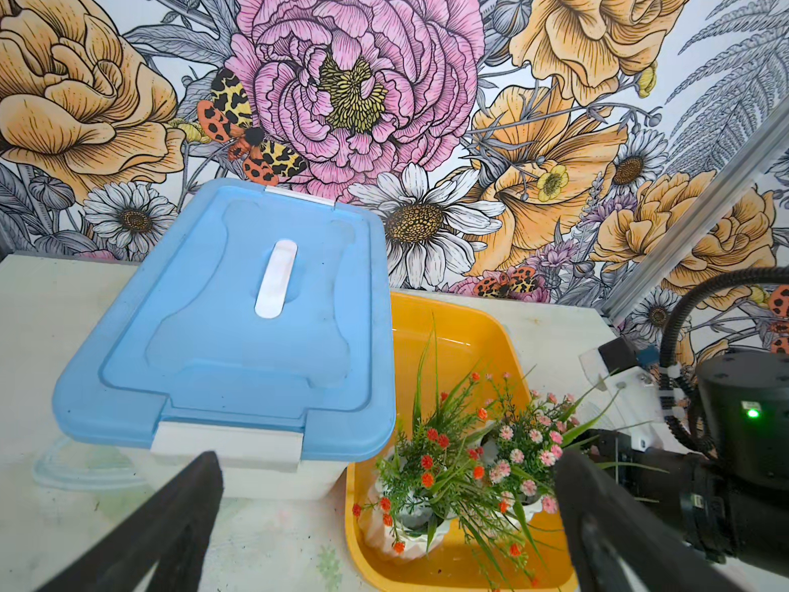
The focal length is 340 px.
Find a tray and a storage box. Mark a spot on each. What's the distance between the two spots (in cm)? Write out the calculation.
Tray: at (472, 337), depth ≈ 59.1 cm
Storage box: at (237, 355), depth ≈ 27.6 cm
Gap in the image plane ≈ 26.7 cm
Depth gap = 59.1 − 27.6 = 31.5 cm
Straight-line distance = √(gap in the image plane² + depth gap²) = √(26.7² + 31.5²) = 41.3 cm
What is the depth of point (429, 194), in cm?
58.9
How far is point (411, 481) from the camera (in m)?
0.299
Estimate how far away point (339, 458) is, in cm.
25.0
